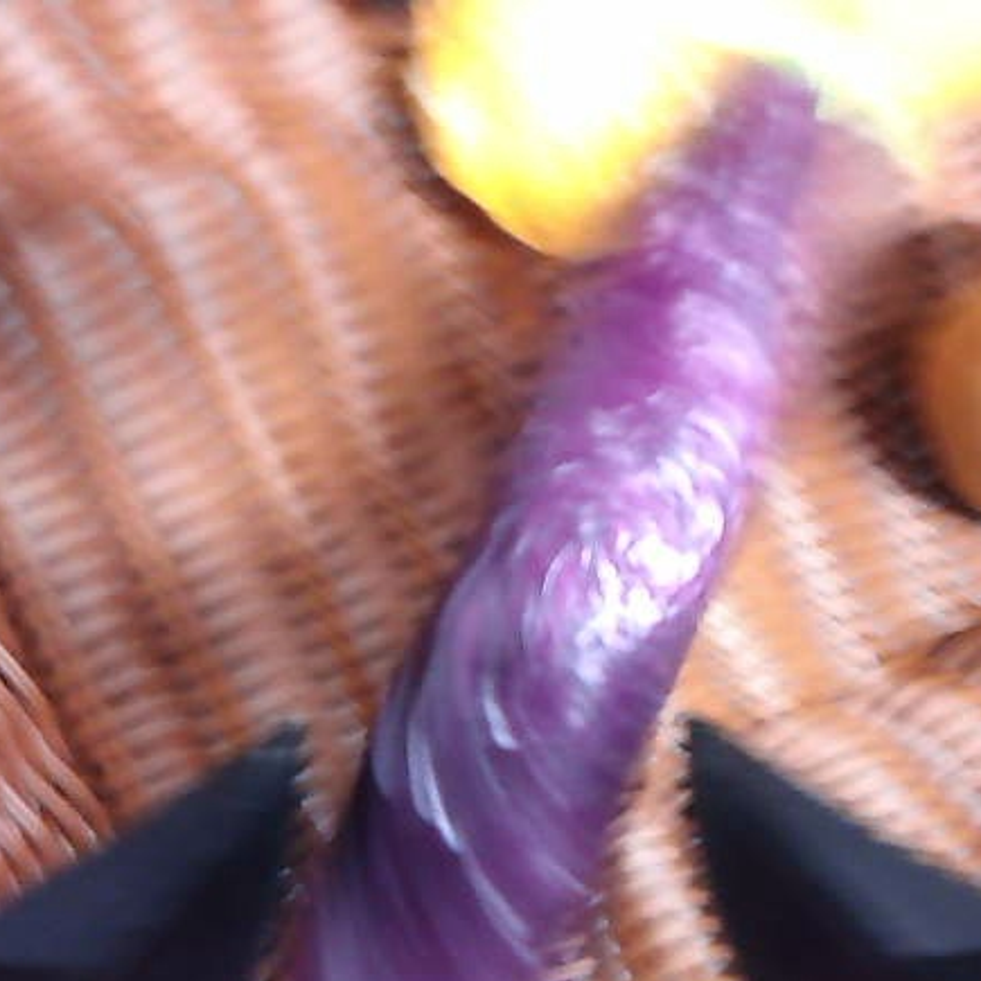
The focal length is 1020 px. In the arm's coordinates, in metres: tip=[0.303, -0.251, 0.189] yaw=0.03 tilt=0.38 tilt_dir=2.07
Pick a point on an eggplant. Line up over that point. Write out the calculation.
Eggplant: at (578, 612)
Going straight down, the gripper lands at: (492, 750)
Error right in the image ≈ 0.014 m
Error up in the image ≈ 0.021 m
Image right, in the arm's axes = (cos(yaw), sin(yaw)) = (cos(0.03), sin(0.03)) = (1.000, 0.030)
Image up, in the arm's axes = (-sin(yaw), cos(yaw)) = (-0.030, 1.000)
Move = error right × image right + error up × image up = 0.014 × (1.000, 0.030) + 0.021 × (-0.030, 1.000) = (0.013, 0.021) m
New position = tip + move = (0.303, -0.251) + (0.013, 0.021) = (0.316, -0.230) m
Length of the move = √(0.013² + 0.021²) = 0.025 m
Lined up before the move (within 0.02 m)? 0.025 ≥ 0.02, so no
